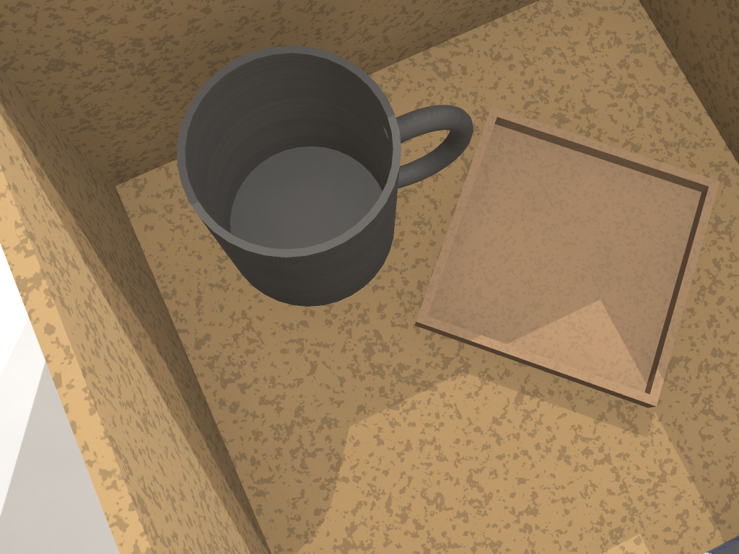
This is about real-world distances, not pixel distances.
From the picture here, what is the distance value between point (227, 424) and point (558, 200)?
0.629ft

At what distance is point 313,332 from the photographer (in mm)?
382

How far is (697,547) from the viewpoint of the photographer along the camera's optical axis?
36.0 cm

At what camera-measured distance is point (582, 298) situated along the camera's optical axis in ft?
1.252

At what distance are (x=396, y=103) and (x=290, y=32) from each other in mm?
84

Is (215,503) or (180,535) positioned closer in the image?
(180,535)

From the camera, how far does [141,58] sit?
30.8 centimetres

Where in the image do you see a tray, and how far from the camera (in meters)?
(570, 257), 0.386 meters

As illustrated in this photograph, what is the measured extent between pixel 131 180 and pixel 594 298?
0.766ft

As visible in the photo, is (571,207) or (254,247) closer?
(254,247)

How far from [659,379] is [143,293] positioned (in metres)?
0.233

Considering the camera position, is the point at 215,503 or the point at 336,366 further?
the point at 336,366

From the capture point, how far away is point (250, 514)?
35.3cm

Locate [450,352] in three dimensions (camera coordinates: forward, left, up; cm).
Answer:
(37.9, -3.8, -3.6)

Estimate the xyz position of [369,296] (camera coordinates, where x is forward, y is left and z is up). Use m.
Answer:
(0.386, 0.000, -0.009)

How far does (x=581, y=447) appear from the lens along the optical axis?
0.370m

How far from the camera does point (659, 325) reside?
1.242ft

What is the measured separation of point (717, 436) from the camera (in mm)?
370
